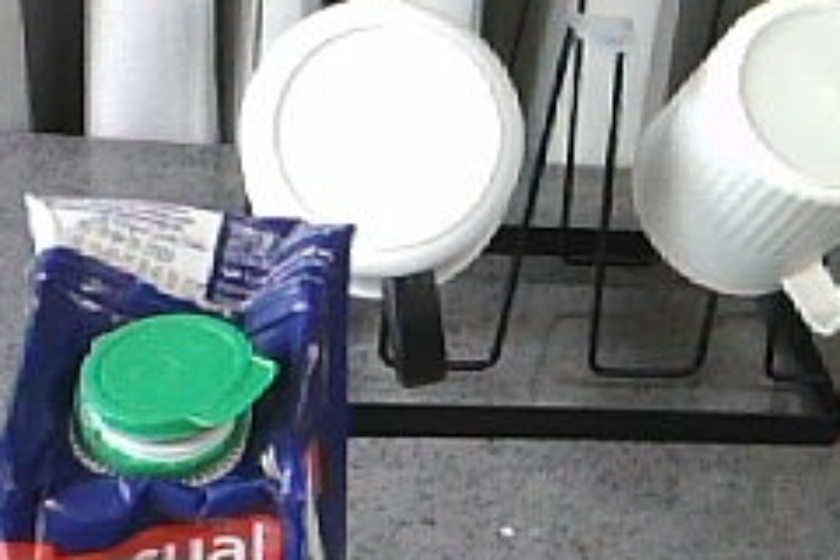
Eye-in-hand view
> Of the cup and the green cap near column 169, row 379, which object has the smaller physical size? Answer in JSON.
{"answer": "green cap"}
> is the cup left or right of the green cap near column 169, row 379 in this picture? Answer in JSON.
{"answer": "right"}
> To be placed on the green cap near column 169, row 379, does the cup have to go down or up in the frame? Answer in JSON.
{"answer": "down"}
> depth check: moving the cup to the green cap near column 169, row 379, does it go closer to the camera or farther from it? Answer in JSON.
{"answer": "closer"}
